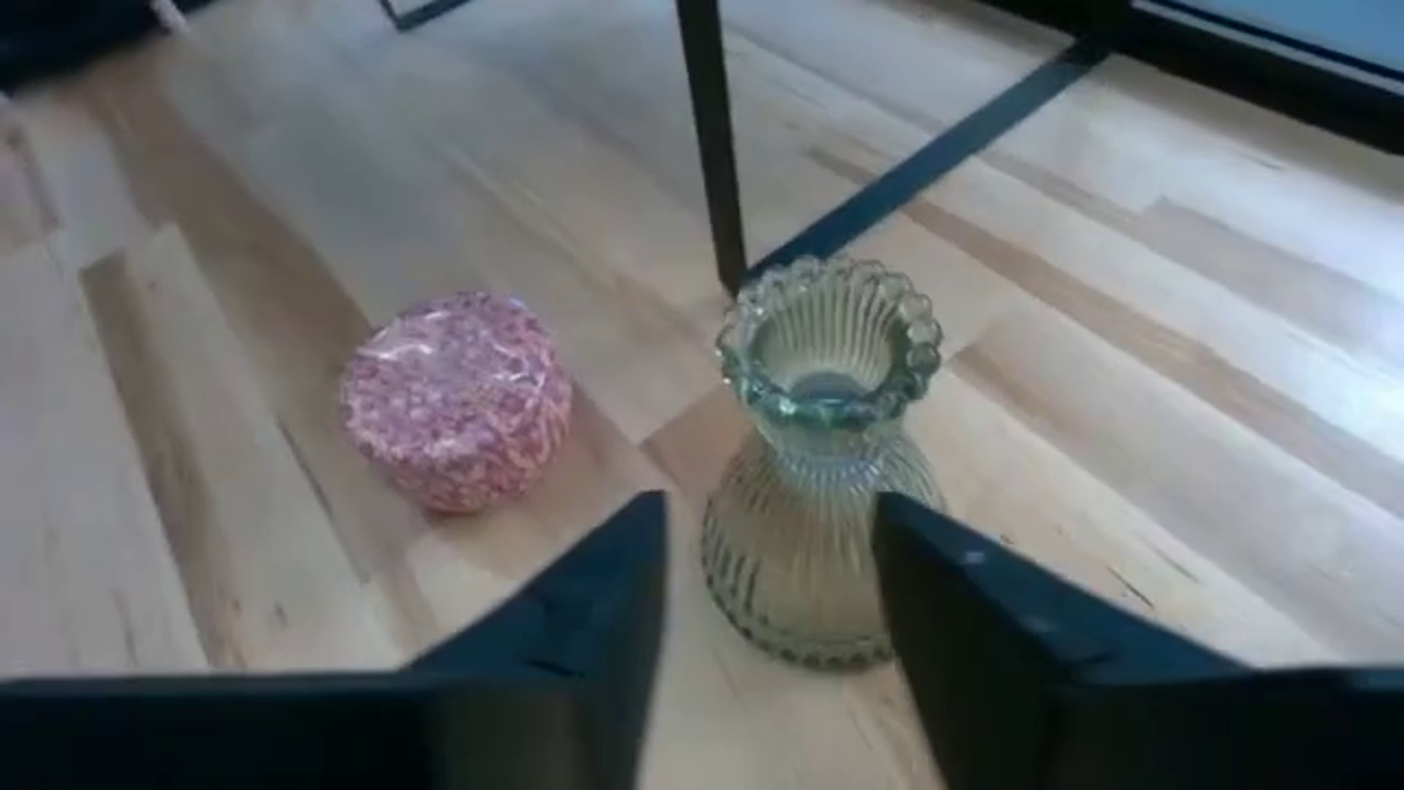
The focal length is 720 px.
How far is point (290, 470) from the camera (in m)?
0.236
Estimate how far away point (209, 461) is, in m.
0.242
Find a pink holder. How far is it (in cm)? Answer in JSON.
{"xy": [455, 382], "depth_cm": 19.7}
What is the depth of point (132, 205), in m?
0.341
